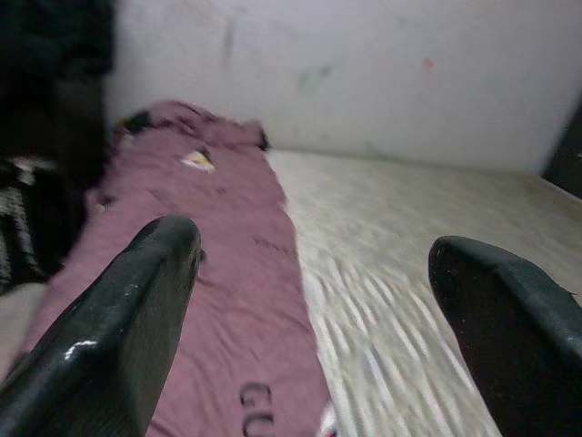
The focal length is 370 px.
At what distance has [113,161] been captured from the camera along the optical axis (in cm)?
106.4

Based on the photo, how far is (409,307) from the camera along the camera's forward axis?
0.712 meters

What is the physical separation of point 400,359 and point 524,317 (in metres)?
0.590

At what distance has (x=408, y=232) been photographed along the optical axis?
978mm

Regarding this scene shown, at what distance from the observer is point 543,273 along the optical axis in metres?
0.071

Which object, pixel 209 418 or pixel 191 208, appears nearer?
pixel 209 418

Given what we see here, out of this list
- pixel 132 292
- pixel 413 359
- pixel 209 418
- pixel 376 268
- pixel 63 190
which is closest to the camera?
pixel 132 292

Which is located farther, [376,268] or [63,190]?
[63,190]

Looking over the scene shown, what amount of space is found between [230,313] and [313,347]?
142 mm

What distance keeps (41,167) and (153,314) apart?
3.588ft

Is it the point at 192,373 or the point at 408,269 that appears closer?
the point at 192,373

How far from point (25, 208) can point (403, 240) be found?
39.51 inches

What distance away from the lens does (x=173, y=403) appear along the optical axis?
0.452 m

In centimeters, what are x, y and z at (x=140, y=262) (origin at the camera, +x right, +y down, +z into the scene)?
(-3.0, 0.9, 7.2)

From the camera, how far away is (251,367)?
50.8cm

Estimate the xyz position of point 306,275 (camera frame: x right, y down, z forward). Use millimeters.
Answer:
(29, 121, 749)

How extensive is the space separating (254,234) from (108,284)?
74.7 cm

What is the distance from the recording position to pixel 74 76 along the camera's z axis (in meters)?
0.860

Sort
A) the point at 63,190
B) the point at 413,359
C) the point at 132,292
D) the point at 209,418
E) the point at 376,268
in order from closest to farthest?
the point at 132,292 → the point at 209,418 → the point at 413,359 → the point at 376,268 → the point at 63,190

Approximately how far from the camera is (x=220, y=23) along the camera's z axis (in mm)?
1173

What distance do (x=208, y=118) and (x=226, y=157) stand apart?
0.735ft

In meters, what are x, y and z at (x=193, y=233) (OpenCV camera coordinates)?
(-0.027, 0.005, 0.098)

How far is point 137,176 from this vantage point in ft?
3.051
